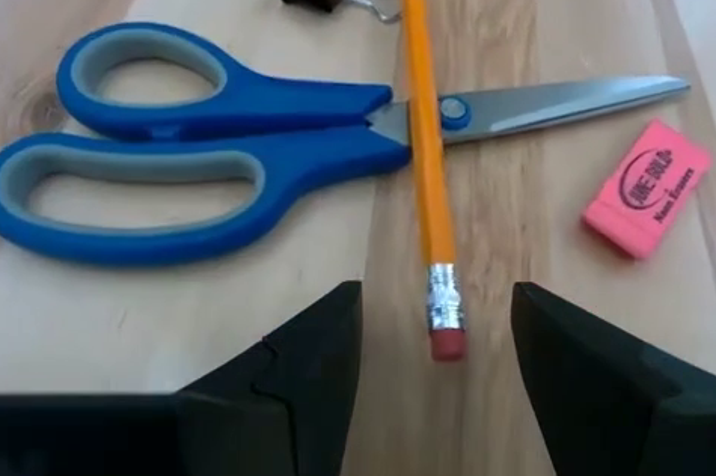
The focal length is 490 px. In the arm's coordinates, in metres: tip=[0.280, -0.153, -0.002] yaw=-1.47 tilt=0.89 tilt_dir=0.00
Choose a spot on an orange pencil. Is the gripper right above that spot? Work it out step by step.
Orange pencil: at (445, 308)
Where the gripper would land: (441, 305)
Offset right in the picture ~ -0.001 m
Offset up in the picture ~ -0.004 m
Picture right, in the arm's axes = (cos(yaw), sin(yaw)) = (cos(-1.47), sin(-1.47)) = (0.101, -0.995)
Picture up, in the arm's axes = (-sin(yaw), cos(yaw)) = (0.995, 0.101)
Move = offset right * picture right + offset up * picture up = -0.001 * (0.101, -0.995) + (-0.004) * (0.995, 0.101) = (-0.004, 0.001) m
New position = tip + move = (0.280, -0.153) + (-0.004, 0.001) = (0.276, -0.152) m
Distance to move = sqrt((-0.004)**2 + 0.001**2) = 0.004 m
Lined up (within 0.02 m)? 0.004 < 0.02, so yes
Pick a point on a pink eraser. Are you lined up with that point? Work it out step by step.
Pink eraser: at (632, 210)
Where the gripper would land: (441, 305)
Offset right in the picture ~ 0.051 m
Offset up in the picture ~ 0.027 m
Picture right, in the arm's axes = (cos(yaw), sin(yaw)) = (cos(-1.47), sin(-1.47)) = (0.101, -0.995)
Picture up, in the arm's axes = (-sin(yaw), cos(yaw)) = (0.995, 0.101)
Move = offset right * picture right + offset up * picture up = 0.051 * (0.101, -0.995) + 0.027 * (0.995, 0.101) = (0.032, -0.048) m
New position = tip + move = (0.280, -0.153) + (0.032, -0.048) = (0.312, -0.201) m
Distance to move = sqrt(0.032**2 + (-0.048)**2) = 0.058 m
Lined up (within 0.02 m)? 0.058 >= 0.02, so no
